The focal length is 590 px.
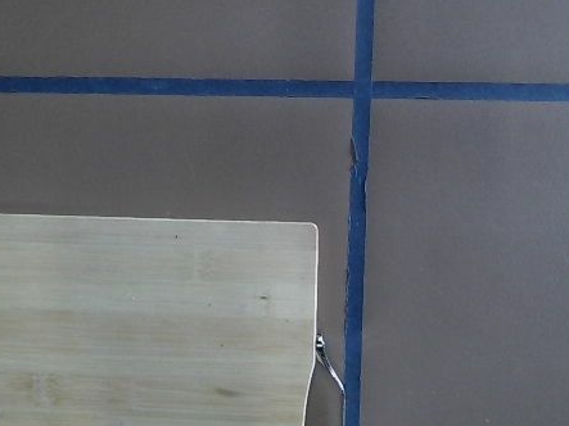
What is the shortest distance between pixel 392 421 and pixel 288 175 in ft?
0.518

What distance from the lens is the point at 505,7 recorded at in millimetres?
348

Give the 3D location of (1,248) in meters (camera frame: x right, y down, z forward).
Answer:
(-0.165, 0.021, 0.350)

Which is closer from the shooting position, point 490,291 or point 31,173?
point 490,291

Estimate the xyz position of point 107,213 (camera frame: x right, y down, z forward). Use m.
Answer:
(-0.106, 0.001, 0.360)

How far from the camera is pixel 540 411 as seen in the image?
1.107ft

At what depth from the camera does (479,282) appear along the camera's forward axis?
0.343m

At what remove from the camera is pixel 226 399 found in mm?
337

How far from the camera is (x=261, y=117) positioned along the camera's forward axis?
1.166 ft

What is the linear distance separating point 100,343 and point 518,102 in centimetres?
28.0

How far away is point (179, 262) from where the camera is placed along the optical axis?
0.343 m

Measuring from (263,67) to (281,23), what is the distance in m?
0.028

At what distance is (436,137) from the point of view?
0.348 m

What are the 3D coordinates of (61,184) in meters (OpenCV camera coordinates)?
(-0.135, -0.017, 0.363)

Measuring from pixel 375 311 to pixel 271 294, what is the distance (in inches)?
2.47

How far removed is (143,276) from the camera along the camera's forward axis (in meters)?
0.344

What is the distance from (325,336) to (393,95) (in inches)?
5.81

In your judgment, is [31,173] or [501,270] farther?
[31,173]

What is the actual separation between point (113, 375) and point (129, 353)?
0.016 m

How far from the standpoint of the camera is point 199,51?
36.0cm
